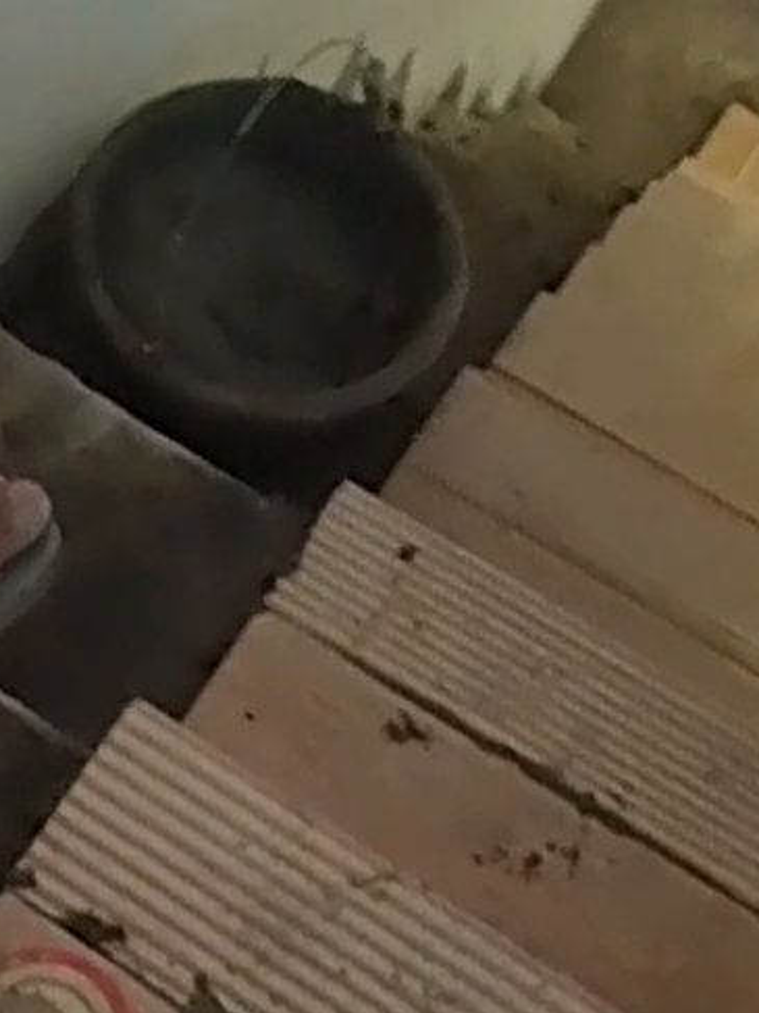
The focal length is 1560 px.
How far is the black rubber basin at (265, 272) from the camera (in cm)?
114.6
